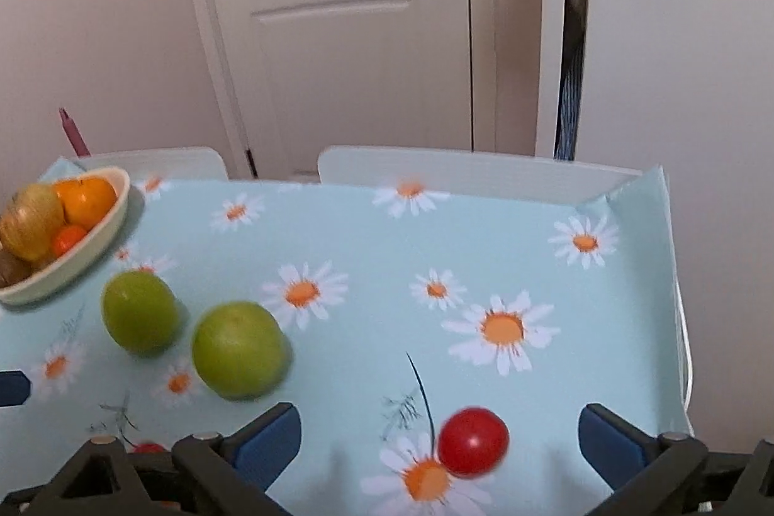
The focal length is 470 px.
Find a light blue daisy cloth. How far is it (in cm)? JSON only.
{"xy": [529, 312], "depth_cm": 28.6}
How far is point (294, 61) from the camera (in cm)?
118.3
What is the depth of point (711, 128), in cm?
34.3
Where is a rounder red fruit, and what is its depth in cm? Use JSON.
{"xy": [473, 440], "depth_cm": 20.3}
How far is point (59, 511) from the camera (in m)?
0.051
